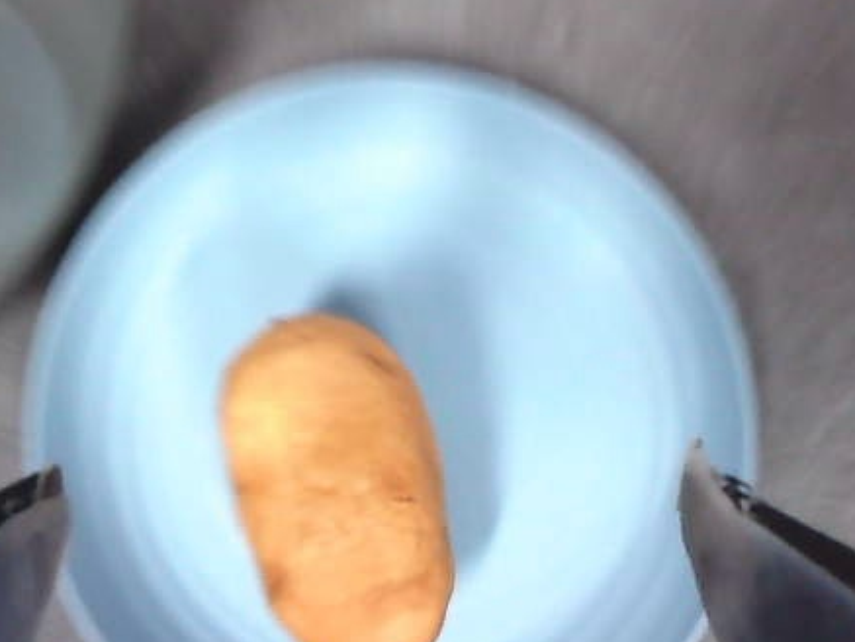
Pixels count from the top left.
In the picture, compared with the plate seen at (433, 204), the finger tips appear lower.
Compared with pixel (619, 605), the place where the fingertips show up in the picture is higher.
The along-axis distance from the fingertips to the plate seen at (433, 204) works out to 5.6 in.
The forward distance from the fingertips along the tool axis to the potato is 2.6 in.
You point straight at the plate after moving 0.6 in to the right and 0.4 in up.
